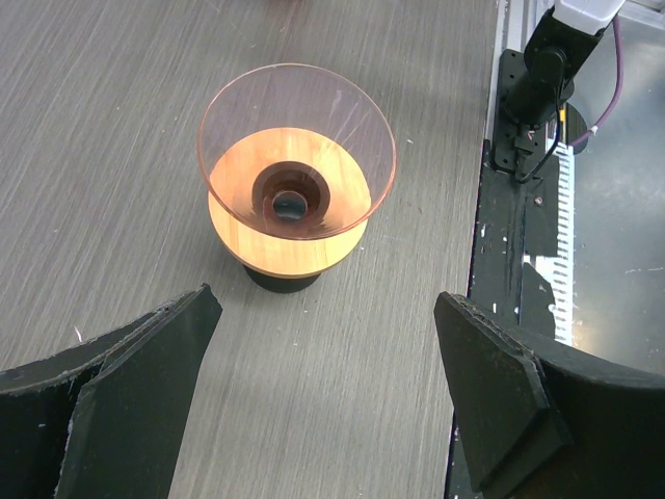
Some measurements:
Estimate the extra distance from the camera to the surface at (477, 262) compared with the surface at (231, 346). Measure in m. Number only.
0.074
Figure out whether the surface at (14, 197) or the surface at (213, 93) is nearer the camera.
surface at (14, 197)
Given 0.34 m, is the surface at (479, 267) nearer the camera than that? True or false?
false
